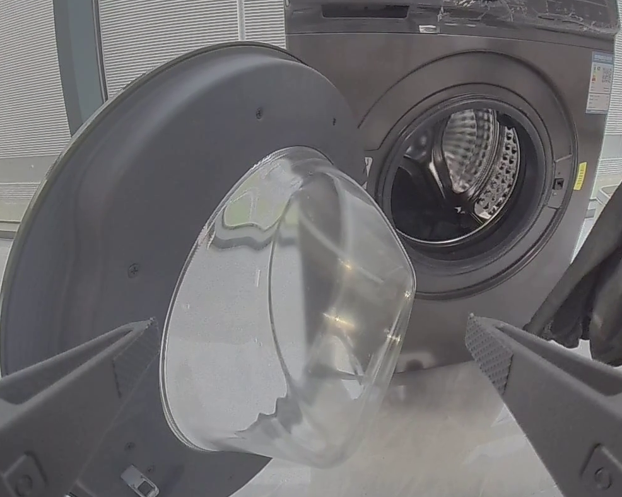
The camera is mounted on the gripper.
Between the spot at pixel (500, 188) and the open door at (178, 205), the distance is 66.0 cm.
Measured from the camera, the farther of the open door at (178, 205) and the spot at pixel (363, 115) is the spot at pixel (363, 115).
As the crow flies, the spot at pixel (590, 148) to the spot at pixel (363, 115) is 45.6 cm.
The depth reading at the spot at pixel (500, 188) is 62.6 cm.
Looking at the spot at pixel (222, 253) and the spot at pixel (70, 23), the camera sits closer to the spot at pixel (222, 253).
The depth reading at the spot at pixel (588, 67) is 39.7 cm.
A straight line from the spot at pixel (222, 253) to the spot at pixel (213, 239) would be 1.3 cm long.
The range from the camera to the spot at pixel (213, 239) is 20.7 cm.
